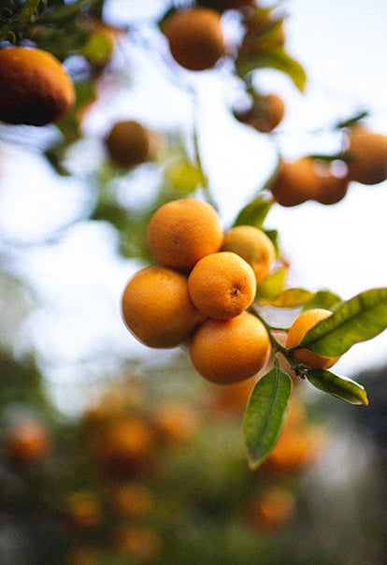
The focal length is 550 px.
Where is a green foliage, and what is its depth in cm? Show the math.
Pixel: (266, 413)
Edge pixels: (251, 467), (276, 360)
Size in pixels = sqrt((276 - 251)**2 + (467 - 360)**2) = 110 px
Actual size ~ 6.0 cm
Depth = focal length * actual size / size in pixels = 550 * 6.0 / 110 = 30.0 cm
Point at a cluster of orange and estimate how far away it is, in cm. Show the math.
Pixel: (202, 290)
Edge pixels: (178, 200), (226, 382)
Size in pixels = sqrt((226 - 178)**2 + (382 - 200)**2) = 188 px
Actual size ~ 11.1 cm
Depth = focal length * actual size / size in pixels = 550 * 11.1 / 188 = 32.5 cm
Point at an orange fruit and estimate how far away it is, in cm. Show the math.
Pixel: (230, 349)
Edge pixels: (191, 360), (268, 337)
Size in pixels = sqrt((268 - 191)**2 + (360 - 337)**2) = 80 px
Actual size ~ 4.7 cm
Depth = focal length * actual size / size in pixels = 550 * 4.7 / 80 = 32.3 cm
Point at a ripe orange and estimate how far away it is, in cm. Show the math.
Pixel: (159, 307)
Edge pixels: (141, 269), (177, 344)
Size in pixels = sqrt((177 - 141)**2 + (344 - 269)**2) = 83 px
Actual size ~ 4.9 cm
Depth = focal length * actual size / size in pixels = 550 * 4.9 / 83 = 32.5 cm
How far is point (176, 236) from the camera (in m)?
0.329
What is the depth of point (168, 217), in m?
0.338
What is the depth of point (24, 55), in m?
0.334
